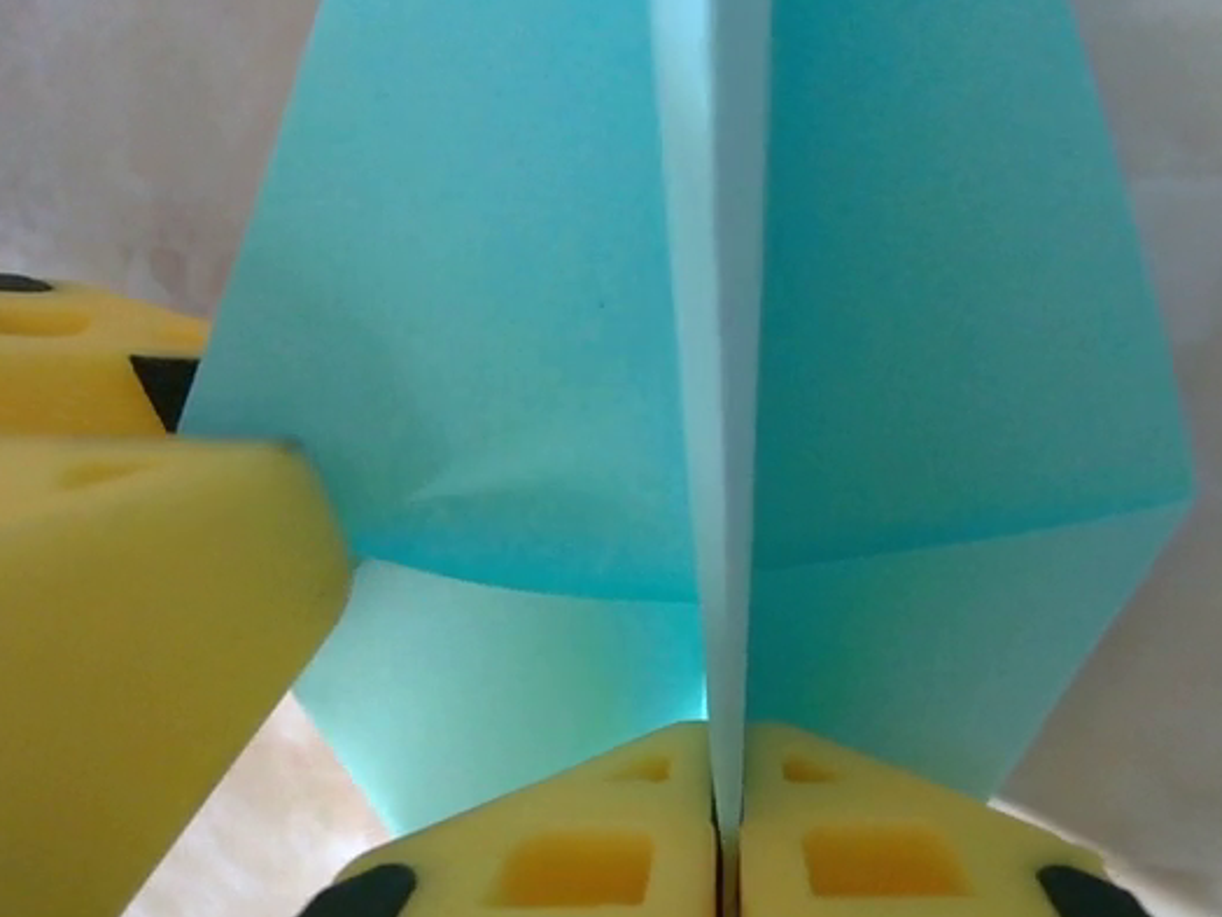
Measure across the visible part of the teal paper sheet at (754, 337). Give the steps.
Real size ~ 9.0 cm
Endpoints: (212, 341), (1159, 335)
Apparent size = sqrt((1159 - 212)**2 + (341 - 335)**2) = 947 px
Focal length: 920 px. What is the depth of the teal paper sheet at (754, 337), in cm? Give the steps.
Depth = focal length * real size / apparent size = 920 * 9.0 / 947 = 8.7 cm
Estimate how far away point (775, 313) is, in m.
0.081
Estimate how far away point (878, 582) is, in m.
0.085
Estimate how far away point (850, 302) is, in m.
0.080
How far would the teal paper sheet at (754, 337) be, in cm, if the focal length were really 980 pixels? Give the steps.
Depth = focal length * real size / apparent size = 980 * 9.0 / 947 = 9.3 cm
